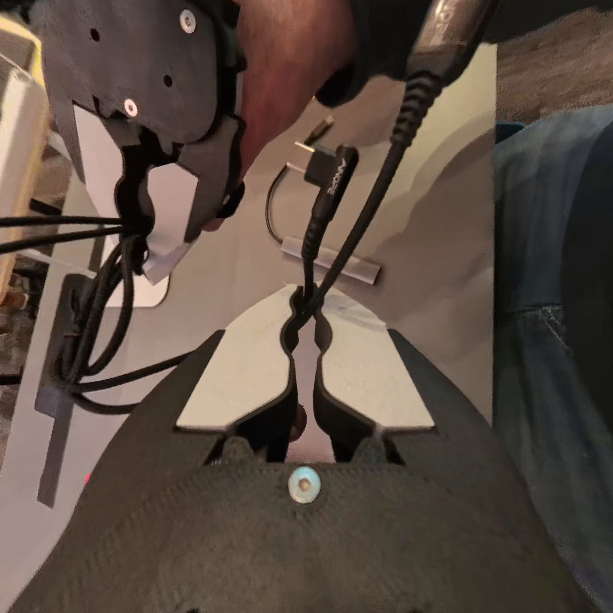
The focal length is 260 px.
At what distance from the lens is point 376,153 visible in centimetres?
29.2

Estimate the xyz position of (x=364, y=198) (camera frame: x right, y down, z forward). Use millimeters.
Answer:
(65, -121, 289)

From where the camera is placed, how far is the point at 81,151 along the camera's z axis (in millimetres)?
132

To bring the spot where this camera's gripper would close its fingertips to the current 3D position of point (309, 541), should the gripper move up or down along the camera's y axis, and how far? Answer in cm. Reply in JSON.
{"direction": "down", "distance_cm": 4.9}

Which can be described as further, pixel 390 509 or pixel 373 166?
pixel 373 166

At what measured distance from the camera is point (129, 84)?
0.106 meters

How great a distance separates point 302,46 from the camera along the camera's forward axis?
12.6cm

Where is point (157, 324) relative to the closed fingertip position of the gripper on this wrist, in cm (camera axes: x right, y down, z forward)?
(-22.0, 3.7, 23.8)

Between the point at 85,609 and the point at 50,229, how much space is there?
2544 mm

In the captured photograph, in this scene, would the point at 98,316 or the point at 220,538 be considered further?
the point at 98,316

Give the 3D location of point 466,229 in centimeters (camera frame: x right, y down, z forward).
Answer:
(15.3, -7.3, 24.5)

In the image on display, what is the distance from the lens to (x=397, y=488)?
4.8 centimetres

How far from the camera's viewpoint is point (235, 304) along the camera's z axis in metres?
0.334

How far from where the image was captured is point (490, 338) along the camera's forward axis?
0.224 metres

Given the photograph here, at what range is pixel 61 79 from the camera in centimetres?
11.4

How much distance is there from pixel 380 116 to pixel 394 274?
19.0 cm

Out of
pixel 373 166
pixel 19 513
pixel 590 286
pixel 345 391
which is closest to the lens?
pixel 345 391

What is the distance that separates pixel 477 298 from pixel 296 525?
9.80 inches

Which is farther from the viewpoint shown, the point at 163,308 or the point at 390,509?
the point at 163,308

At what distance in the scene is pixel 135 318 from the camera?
0.401m

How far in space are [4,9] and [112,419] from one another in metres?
1.401

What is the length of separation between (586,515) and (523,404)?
0.080m

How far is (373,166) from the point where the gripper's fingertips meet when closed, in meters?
0.223

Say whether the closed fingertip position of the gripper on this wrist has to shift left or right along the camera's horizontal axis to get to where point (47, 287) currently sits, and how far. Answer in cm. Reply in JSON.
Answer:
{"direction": "left", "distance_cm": 52.0}

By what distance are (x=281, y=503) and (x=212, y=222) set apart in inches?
6.29

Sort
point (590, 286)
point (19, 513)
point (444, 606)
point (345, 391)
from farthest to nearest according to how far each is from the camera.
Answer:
point (19, 513), point (590, 286), point (345, 391), point (444, 606)

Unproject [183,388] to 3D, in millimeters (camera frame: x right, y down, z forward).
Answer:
(-35, 23, 72)
